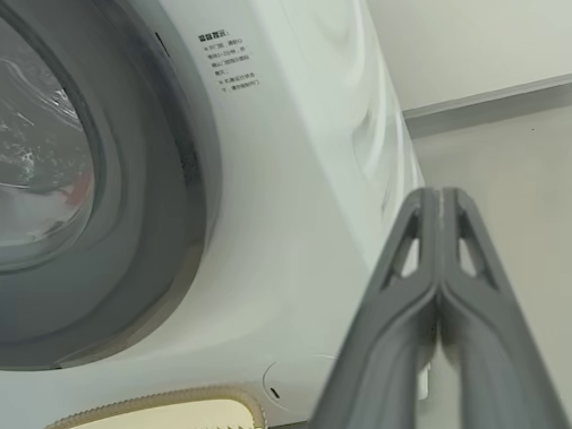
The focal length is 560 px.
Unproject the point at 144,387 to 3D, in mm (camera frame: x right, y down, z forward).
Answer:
(-150, 189, 670)

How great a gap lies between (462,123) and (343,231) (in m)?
0.781

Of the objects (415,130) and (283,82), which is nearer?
(283,82)

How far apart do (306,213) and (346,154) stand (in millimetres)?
68

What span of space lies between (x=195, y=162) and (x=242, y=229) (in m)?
0.103

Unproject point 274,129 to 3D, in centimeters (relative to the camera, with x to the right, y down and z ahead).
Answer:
(-0.8, -6.8, 45.2)

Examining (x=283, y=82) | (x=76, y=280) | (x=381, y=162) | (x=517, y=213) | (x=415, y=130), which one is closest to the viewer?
(x=283, y=82)

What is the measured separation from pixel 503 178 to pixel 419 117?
27.6cm

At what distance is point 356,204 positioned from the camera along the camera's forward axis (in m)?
0.512

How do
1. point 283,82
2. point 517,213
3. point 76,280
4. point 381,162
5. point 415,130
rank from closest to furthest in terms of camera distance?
point 283,82 < point 76,280 < point 381,162 < point 517,213 < point 415,130

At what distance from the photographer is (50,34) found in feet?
1.328

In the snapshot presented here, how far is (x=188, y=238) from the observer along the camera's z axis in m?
0.469

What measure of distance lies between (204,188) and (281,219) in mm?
84

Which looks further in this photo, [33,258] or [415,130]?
[415,130]

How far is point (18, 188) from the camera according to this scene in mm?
657

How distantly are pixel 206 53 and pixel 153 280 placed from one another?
7.58 inches

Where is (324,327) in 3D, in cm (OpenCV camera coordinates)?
(3.9, 11.4, 58.0)

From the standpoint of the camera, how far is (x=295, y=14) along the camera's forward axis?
46.6 centimetres

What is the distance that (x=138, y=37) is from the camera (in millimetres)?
386

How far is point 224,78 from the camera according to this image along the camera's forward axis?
43.4cm

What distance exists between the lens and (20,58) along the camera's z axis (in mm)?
510

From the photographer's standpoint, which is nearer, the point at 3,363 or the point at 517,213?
the point at 3,363

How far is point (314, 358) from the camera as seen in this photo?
0.610 meters
